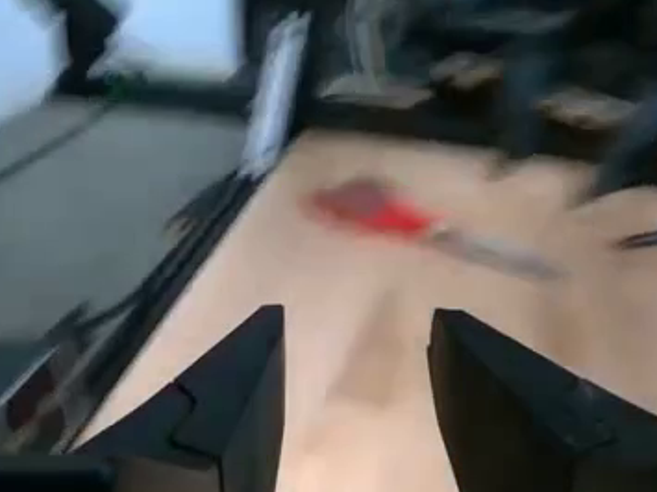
Question: From the camera, how far is the point at <321, 287>?
A: 14.6 inches
B: 9.6 inches
Answer: A

Question: Which object has the greater depth, the point at <21, 418> or the point at <215, 87>?
A: the point at <215, 87>
B: the point at <21, 418>
Answer: A

Question: Distance of the point at <620, 426> from the lens?
A: 1.2 inches
B: 5.2 inches
C: 0.6 inches
D: 2.5 inches
Answer: D

Question: distance camera the point at <348, 381>
A: 6.2 inches
B: 12.0 inches
Answer: B

